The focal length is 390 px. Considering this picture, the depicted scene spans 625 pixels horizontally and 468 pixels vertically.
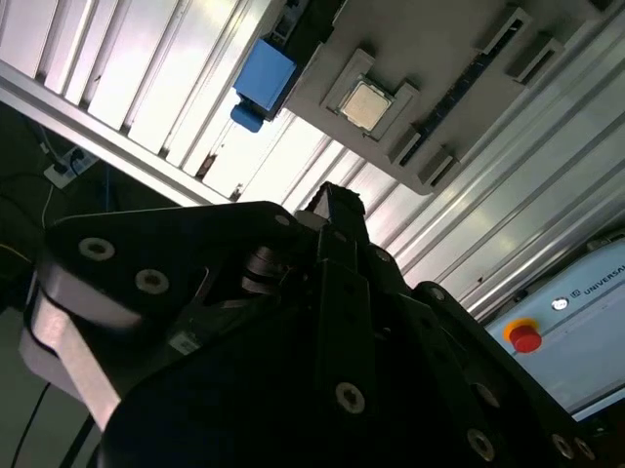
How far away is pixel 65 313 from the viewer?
0.230 feet

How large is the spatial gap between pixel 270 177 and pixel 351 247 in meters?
0.28

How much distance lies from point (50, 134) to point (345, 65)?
1268 millimetres

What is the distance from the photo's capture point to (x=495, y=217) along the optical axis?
39.9 centimetres

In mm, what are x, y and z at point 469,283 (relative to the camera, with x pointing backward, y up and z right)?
(-444, -59, 182)

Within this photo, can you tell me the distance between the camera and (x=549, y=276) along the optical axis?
413 mm

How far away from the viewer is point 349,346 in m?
0.07

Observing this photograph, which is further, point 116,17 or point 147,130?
point 147,130

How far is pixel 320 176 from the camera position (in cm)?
38.3

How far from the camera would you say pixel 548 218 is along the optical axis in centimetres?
39.7

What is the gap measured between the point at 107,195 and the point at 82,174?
4.07 inches

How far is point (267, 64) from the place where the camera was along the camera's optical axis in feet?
0.59

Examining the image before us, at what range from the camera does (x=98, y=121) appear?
1.184 ft

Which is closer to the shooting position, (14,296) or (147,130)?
(147,130)

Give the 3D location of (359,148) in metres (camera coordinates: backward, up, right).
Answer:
(-0.356, 0.077, 0.045)

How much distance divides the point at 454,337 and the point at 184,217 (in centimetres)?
8.0

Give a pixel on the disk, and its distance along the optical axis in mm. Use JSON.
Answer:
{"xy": [262, 77], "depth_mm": 183}

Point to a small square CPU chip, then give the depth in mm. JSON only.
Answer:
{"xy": [363, 103], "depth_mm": 324}

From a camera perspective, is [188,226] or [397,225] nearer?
[188,226]
